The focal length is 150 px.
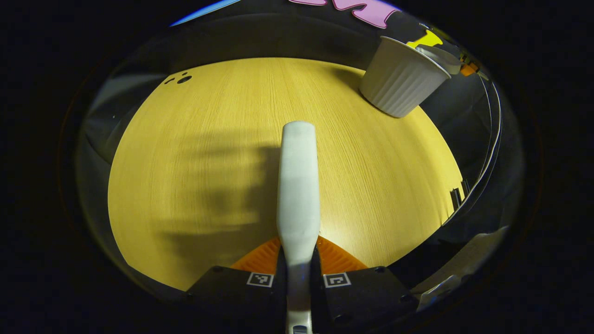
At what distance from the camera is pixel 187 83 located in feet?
0.71

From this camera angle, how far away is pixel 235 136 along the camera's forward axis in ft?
0.60

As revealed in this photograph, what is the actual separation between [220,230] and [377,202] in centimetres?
20.5

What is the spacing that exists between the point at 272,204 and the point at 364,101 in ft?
1.01

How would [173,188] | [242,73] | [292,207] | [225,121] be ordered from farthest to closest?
1. [242,73]
2. [225,121]
3. [173,188]
4. [292,207]

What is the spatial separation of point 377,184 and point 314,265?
0.16 metres

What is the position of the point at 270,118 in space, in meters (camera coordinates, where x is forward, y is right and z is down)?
(0.207, -0.038, -0.087)

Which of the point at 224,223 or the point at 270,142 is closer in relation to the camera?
the point at 224,223

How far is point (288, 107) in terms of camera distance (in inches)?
8.78

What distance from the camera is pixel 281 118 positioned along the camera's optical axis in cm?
21.1

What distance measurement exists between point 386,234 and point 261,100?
1.013ft

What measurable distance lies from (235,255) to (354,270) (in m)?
0.12

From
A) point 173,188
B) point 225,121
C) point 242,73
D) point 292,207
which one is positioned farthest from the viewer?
point 242,73

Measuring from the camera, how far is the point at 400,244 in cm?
16.0

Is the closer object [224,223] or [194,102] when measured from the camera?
[224,223]

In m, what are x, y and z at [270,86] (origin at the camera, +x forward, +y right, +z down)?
(0.242, -0.050, -0.182)

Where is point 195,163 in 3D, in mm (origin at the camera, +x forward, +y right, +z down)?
(159, -131, -10)

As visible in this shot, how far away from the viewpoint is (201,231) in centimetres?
13.1

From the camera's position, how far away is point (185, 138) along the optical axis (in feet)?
0.55

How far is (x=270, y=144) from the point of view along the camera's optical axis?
0.624 feet

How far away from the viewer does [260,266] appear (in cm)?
8.0

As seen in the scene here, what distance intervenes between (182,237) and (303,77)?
15.73 inches

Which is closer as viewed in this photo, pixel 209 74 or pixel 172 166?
pixel 172 166
